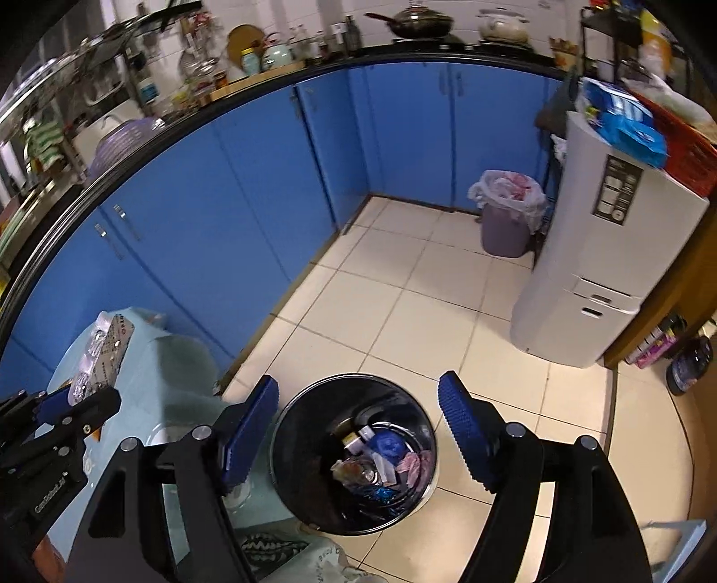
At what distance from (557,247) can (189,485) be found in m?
0.72

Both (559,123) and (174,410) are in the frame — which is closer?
(174,410)

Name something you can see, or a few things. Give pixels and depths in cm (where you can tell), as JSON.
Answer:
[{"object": "lined purple bin", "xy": [507, 215], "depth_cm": 88.1}, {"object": "white appliance", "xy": [601, 269]}, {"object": "black trash bin", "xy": [354, 453], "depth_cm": 49.5}, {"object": "pack", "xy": [101, 354]}]

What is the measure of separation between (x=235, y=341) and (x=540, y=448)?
3.216 ft

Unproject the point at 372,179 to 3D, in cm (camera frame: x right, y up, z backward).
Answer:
(7.5, 66.9, -136.5)

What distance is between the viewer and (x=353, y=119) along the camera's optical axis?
107.3 centimetres

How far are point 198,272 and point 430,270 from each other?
84.9 cm

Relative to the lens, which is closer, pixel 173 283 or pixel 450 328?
pixel 173 283

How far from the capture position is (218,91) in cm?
52.9

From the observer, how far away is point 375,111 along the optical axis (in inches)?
40.29

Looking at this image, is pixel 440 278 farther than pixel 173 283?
Yes

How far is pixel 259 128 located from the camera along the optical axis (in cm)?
69.4

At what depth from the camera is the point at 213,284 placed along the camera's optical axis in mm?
754

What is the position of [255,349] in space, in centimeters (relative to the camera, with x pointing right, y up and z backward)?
(-39.1, -16.9, -98.9)

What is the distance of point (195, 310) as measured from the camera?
721 millimetres

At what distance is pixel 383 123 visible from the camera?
1061 mm

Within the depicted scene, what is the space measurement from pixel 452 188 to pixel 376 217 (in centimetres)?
41.4

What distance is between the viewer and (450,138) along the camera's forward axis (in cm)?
97.1
